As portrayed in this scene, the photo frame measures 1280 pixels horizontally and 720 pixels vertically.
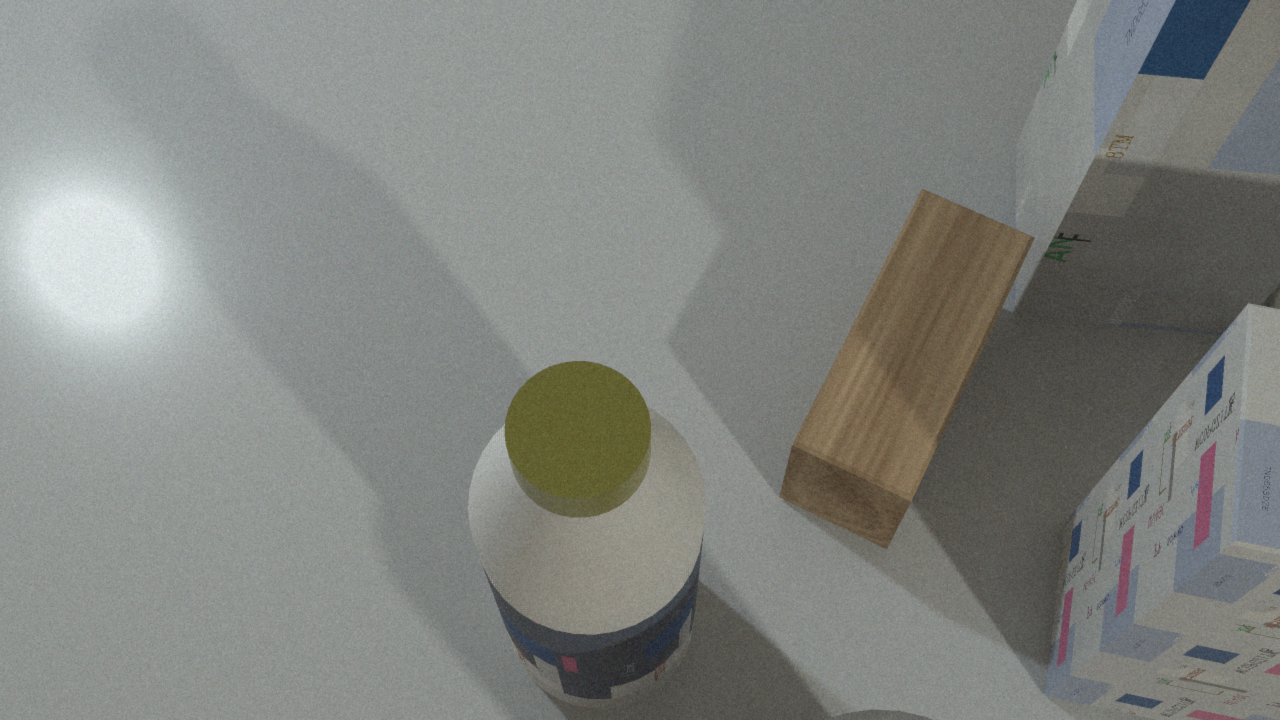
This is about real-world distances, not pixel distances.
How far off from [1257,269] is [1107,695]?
13.2cm

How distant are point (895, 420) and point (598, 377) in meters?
0.140

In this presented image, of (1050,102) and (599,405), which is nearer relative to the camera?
(599,405)

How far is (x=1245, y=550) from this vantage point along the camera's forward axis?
12.22 inches

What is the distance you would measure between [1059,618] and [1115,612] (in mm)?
66

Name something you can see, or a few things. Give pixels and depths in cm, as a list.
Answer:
- bottle [590,535]: 33.3 cm

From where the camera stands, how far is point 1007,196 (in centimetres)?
52.1

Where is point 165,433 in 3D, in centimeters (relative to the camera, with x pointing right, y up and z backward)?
(-14.9, -2.3, -49.0)

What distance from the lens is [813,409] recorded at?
1.437ft

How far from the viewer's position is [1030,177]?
497 millimetres

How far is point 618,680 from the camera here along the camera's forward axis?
42.0 cm

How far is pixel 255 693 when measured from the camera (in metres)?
0.458

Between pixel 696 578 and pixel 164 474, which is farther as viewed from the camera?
pixel 164 474

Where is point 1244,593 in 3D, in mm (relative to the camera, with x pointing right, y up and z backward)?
(130, -50, -334)

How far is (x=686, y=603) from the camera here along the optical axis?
1.298 feet

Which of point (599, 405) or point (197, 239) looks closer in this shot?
point (599, 405)

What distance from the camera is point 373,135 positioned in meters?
0.531

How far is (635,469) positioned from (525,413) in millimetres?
26
